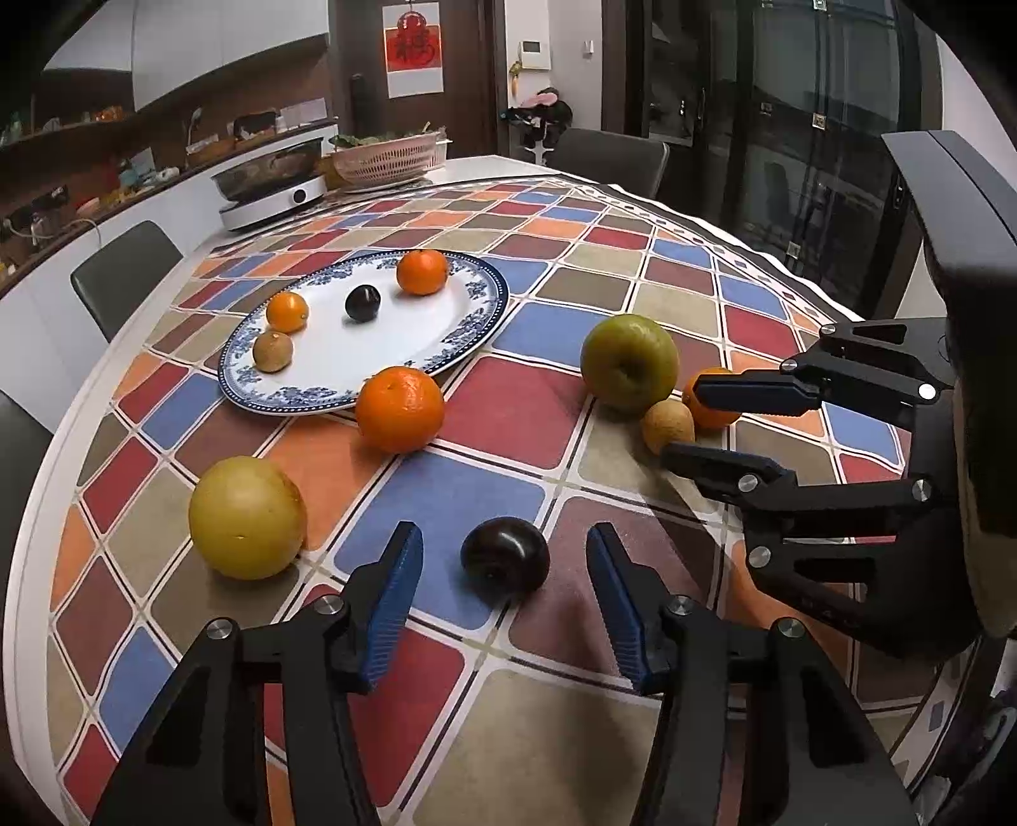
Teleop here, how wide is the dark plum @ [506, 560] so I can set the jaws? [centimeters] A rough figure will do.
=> 3
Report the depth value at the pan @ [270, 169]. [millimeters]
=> 522
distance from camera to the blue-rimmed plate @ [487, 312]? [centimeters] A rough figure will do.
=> 24
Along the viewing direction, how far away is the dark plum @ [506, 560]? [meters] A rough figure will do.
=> 0.12
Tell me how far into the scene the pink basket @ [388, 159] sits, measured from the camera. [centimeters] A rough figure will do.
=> 59
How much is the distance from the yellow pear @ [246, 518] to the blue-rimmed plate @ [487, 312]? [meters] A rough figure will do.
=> 0.19
